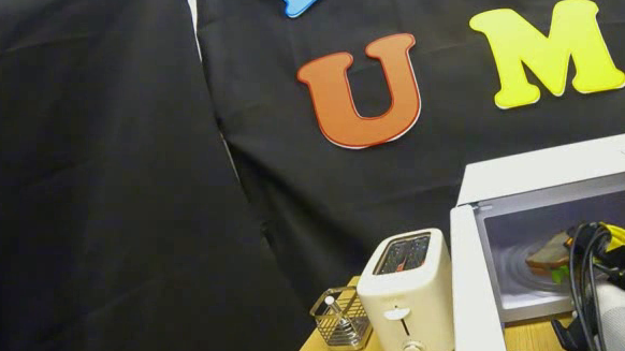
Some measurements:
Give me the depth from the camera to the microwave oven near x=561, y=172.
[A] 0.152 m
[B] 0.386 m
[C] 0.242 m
B
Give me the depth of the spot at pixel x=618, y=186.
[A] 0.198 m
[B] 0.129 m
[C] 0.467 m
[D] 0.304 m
D
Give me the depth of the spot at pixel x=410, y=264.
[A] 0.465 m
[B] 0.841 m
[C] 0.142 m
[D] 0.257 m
A
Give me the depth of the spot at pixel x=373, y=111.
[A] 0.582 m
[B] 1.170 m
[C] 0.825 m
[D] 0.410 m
C
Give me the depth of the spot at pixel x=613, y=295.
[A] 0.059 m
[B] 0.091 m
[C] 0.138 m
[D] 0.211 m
D
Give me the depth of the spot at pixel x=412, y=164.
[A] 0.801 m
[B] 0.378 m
A
